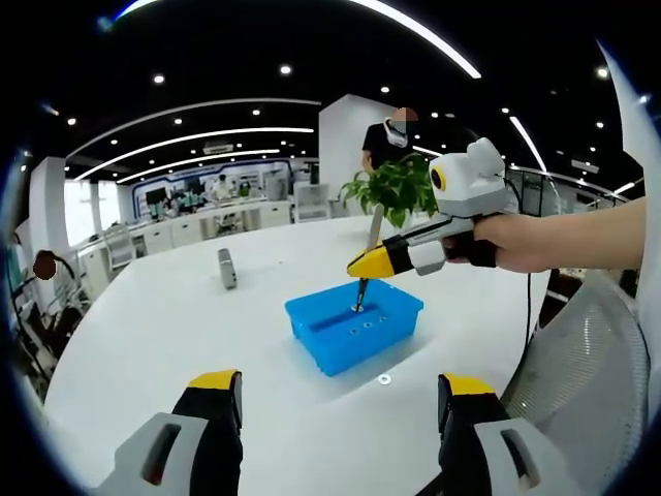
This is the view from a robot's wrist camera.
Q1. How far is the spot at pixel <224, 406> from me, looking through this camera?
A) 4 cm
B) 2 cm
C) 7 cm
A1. C

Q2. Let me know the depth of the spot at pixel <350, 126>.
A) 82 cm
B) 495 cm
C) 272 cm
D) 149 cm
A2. C

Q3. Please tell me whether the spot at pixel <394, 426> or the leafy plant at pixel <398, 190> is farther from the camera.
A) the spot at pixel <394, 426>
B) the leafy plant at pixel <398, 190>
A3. B

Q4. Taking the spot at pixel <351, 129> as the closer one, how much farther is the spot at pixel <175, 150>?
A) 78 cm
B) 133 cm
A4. A

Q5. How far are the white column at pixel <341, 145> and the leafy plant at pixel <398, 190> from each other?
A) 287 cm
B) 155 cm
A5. A

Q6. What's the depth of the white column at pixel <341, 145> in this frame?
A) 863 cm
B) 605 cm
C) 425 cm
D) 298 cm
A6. D

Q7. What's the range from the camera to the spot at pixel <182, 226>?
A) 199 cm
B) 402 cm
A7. A

